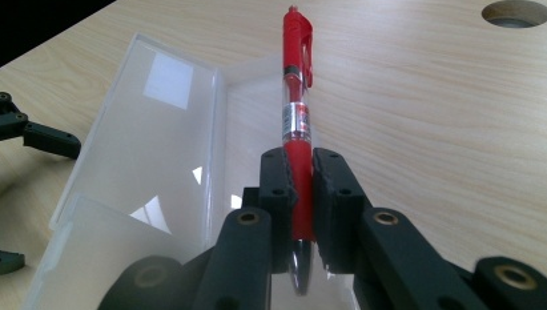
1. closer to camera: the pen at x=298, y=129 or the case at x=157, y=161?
the pen
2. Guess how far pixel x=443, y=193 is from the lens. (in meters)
0.17 m
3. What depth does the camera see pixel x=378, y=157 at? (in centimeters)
20 cm
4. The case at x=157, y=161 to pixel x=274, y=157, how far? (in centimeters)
11 cm
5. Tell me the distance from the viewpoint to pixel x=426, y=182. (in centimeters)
18 cm
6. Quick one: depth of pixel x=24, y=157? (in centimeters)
27 cm
